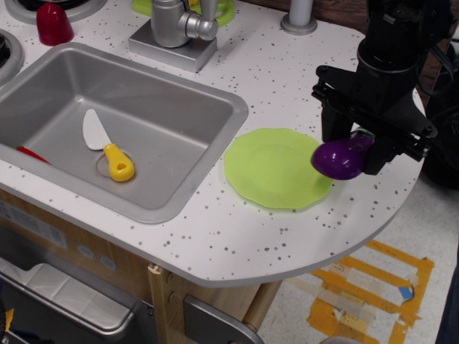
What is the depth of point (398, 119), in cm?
37.3
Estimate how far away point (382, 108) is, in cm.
37.3
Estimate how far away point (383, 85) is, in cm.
36.0
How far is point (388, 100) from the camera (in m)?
0.369
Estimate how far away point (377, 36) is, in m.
0.343
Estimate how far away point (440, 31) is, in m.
0.333
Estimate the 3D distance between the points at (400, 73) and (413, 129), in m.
0.046
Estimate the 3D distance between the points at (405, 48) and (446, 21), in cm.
3.0
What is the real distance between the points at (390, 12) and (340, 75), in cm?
8.6
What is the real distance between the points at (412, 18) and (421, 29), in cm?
1.2
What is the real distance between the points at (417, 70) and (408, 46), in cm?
4.8
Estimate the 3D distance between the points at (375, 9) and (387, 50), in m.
0.028
